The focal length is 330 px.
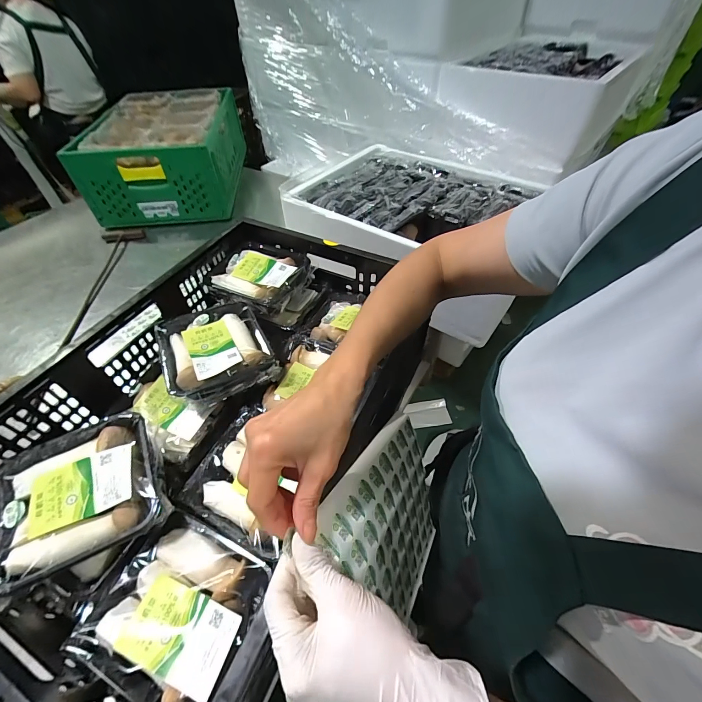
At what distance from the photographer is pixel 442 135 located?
0.927 meters

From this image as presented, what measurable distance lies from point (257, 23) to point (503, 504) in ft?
4.867

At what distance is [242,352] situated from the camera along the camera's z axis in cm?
46.6

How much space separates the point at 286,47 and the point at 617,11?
1002 millimetres

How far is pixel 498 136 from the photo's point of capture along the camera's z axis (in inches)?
34.02

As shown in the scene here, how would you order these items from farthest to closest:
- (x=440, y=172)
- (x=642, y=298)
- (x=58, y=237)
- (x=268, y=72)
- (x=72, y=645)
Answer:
(x=268, y=72) → (x=58, y=237) → (x=440, y=172) → (x=72, y=645) → (x=642, y=298)

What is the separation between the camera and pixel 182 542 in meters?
0.360

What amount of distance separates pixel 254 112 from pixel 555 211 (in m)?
1.423

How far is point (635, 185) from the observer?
0.693 feet

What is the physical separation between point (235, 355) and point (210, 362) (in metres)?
0.033

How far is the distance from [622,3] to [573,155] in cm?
61.3

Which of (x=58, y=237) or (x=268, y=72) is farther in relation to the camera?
(x=268, y=72)

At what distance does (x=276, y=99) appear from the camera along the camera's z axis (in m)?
1.191

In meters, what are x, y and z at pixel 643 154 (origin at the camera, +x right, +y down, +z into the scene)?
(0.191, -0.128, 0.217)

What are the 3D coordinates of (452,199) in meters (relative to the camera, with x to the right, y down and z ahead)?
(0.230, -0.345, 0.755)

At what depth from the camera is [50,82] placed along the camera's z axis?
148.0 centimetres

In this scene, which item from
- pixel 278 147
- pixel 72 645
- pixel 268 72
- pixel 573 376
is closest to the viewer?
pixel 573 376

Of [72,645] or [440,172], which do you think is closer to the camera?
[72,645]

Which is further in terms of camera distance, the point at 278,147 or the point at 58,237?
the point at 278,147

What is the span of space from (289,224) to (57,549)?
65.1 cm

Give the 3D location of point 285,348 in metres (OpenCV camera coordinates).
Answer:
(-0.102, -0.005, 0.520)

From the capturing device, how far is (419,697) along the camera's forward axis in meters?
0.192

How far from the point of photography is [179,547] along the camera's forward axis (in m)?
0.357
